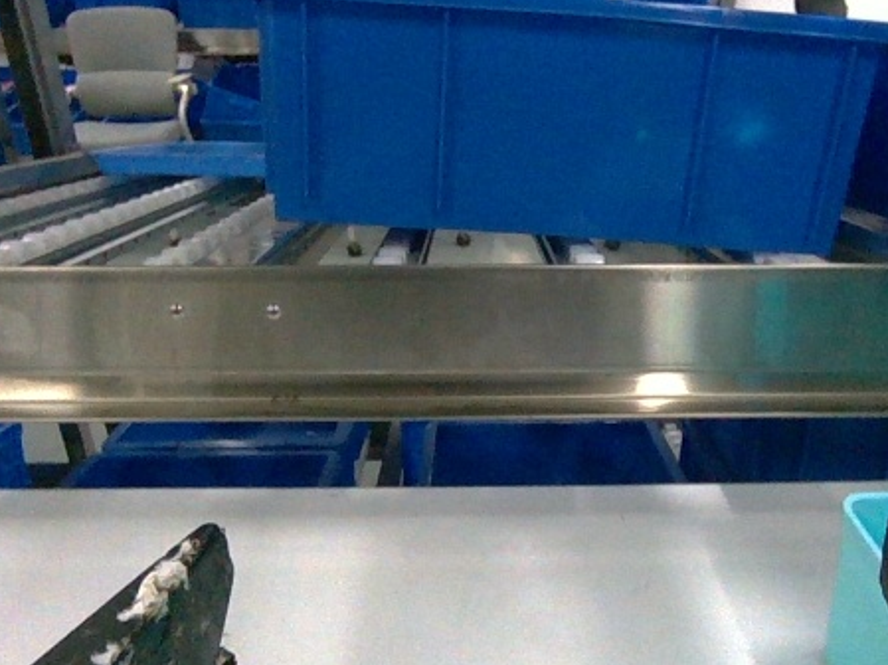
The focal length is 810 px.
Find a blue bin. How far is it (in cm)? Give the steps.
Location: (475, 125)
Opposite edges: (264, 96), (856, 135)
Size in the image = √((856 − 264)² + (135 − 96)²) = 593 px
Actual size ≈ 43.3 cm
Depth = focal length × actual size ÷ size in the image = 810 × 43.3 ÷ 593 = 59.1 cm
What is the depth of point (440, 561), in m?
0.509
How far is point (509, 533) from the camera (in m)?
0.533
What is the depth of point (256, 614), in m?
0.468
